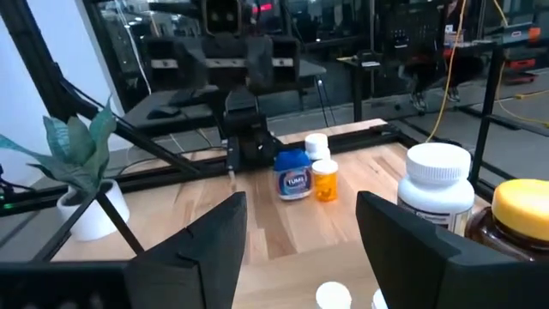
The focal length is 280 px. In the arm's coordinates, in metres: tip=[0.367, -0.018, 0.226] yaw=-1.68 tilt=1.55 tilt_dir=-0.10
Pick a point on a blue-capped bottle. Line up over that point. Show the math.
Blue-capped bottle: pixel (293, 175)
Going straight down, the gripper lands: below the image
Offset right in the image ≈ -0.008 m
Offset up in the image ≈ 0.346 m
Image right, in the arm's axes = (cos(yaw), sin(yaw)) = (cos(-1.68), sin(-1.68)) = (-0.109, -0.994)
Image up, in the arm's axes = (-sin(yaw), cos(yaw)) = (0.994, -0.109)
Move = offset right × image right + offset up × image up = -0.008 × (-0.109, -0.994) + 0.346 × (0.994, -0.109) = (0.345, -0.030) m
Target = tip + move = (0.367, -0.018) + (0.345, -0.030) = (0.712, -0.048) m
Length of the move = √(0.345² + (-0.030)²) = 0.346 m
Lined up before moving (within 0.02 m)? 0.346 ≥ 0.02, so no
